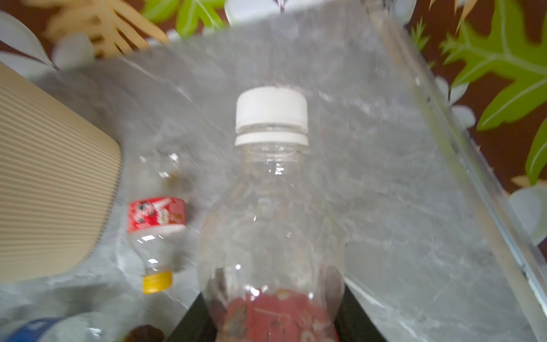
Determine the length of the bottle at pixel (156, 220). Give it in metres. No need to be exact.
~0.19 metres.

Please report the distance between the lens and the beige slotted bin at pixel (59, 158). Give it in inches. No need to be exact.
~9 inches.

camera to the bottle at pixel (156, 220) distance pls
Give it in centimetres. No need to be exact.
~22 centimetres.

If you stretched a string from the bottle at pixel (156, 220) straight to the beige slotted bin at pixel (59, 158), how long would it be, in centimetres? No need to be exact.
~13 centimetres.

